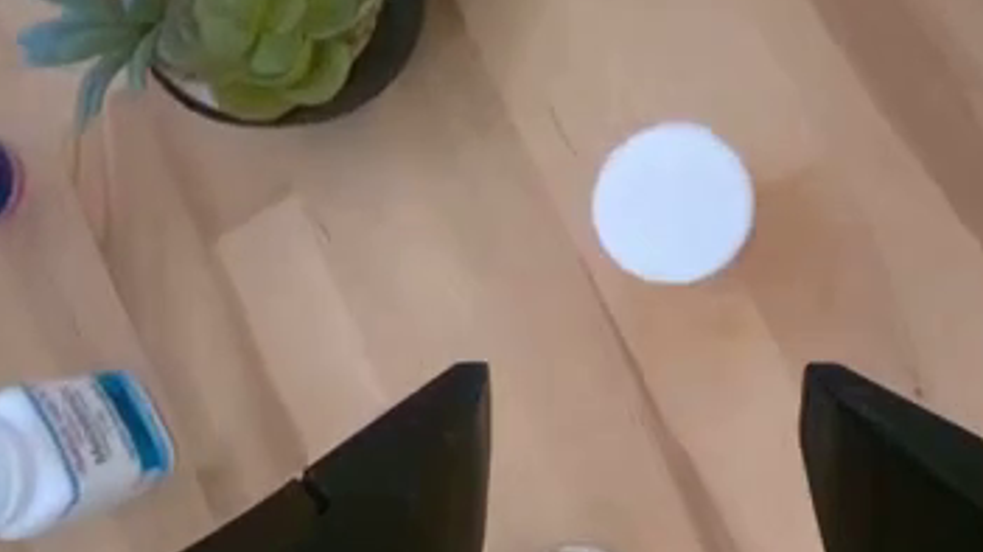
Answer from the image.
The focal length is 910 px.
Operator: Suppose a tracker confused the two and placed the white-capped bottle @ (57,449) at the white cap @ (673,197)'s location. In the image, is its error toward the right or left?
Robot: Right
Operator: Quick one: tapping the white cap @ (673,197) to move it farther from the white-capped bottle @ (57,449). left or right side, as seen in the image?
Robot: Left
